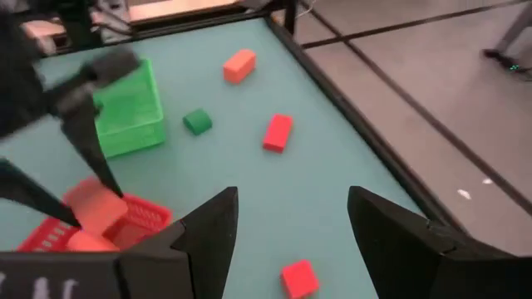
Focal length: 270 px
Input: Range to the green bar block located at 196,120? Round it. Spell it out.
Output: thirty-nine centimetres
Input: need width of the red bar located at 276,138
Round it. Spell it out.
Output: three centimetres
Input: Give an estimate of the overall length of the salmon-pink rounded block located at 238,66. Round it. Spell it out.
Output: seven centimetres
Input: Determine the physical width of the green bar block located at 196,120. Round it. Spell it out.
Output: four centimetres
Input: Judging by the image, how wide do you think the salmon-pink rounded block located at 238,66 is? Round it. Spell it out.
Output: four centimetres
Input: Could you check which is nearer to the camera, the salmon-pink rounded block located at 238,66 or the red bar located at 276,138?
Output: the red bar
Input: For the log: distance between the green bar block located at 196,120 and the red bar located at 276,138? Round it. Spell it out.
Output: twelve centimetres
